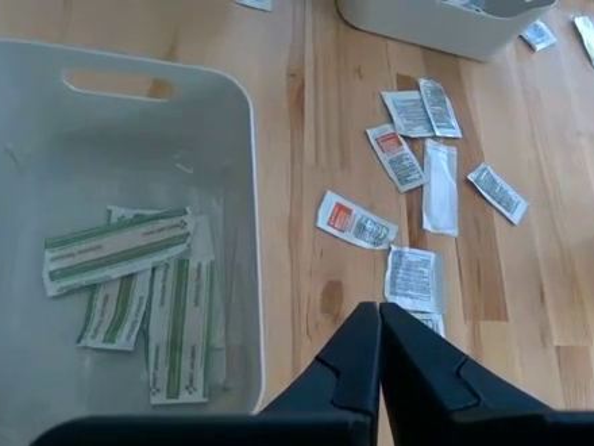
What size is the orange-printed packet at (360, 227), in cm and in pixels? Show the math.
Real span ~ 6.1 cm
Edge pixels: (320, 207), (390, 242)
Apparent span = sqrt((390 - 320)**2 + (242 - 207)**2) = 78 px
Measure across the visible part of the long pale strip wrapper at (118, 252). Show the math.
Real span ~ 3.3 cm
Edge pixels: (112, 224), (124, 274)
Apparent span = sqrt((124 - 112)**2 + (274 - 224)**2) = 51 px
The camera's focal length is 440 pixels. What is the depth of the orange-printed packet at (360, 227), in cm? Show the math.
Distance from the camera = focal length * real span / apparent span = 440 * 6.1 / 78 = 34.4 cm
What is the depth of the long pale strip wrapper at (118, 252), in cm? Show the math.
Distance from the camera = focal length * real span / apparent span = 440 * 3.3 / 51 = 28.5 cm
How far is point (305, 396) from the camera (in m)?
0.062
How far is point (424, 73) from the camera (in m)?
0.422
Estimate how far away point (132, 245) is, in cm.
26.7
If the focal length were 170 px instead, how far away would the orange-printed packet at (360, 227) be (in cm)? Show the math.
Distance from the camera = focal length * real span / apparent span = 170 * 6.1 / 78 = 13.3 cm
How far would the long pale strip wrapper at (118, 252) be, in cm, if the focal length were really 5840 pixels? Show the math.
Distance from the camera = focal length * real span / apparent span = 5840 * 3.3 / 51 = 377.9 cm
